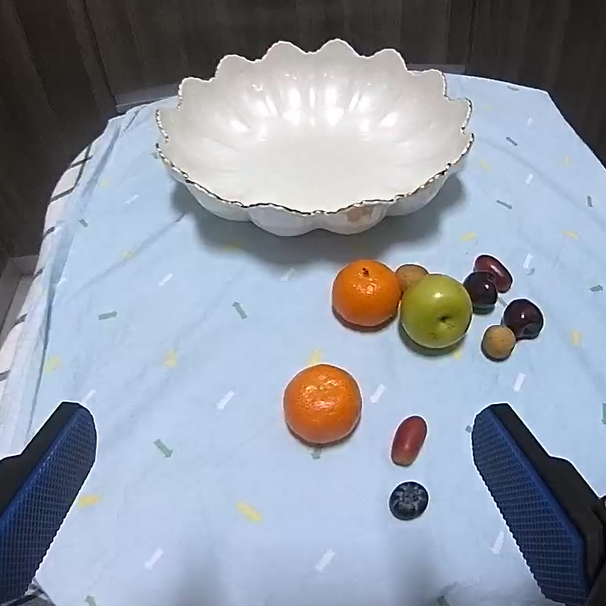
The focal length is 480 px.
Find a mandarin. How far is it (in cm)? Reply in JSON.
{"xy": [320, 403], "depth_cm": 25.4}
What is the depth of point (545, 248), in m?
0.35
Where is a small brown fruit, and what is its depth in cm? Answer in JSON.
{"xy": [496, 342], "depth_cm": 29.0}
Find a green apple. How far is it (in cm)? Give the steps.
Position in the image: (436, 309)
Edge pixels: (426, 351), (445, 274)
Span in pixels = √((445 − 426)² + (351 − 274)²) = 79 px
Actual span ≈ 5.0 cm
Distance from the camera = focal length × actual span ÷ span in pixels = 480 × 5.0 ÷ 79 = 30.4 cm
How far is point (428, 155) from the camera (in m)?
0.42
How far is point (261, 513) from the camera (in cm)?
24.2
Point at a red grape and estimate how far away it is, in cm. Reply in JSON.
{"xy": [408, 439], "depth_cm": 25.5}
